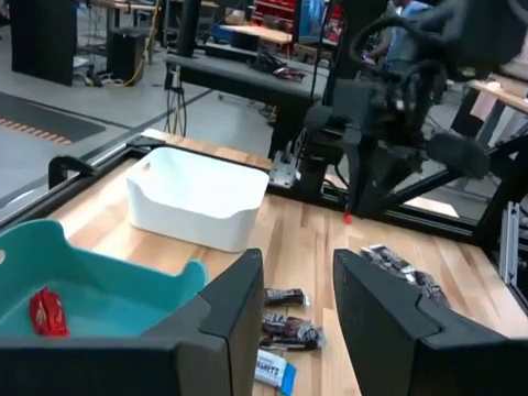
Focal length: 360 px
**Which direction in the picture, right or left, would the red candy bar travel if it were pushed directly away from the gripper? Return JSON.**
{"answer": "left"}

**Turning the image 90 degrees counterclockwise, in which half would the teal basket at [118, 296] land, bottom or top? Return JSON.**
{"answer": "bottom"}

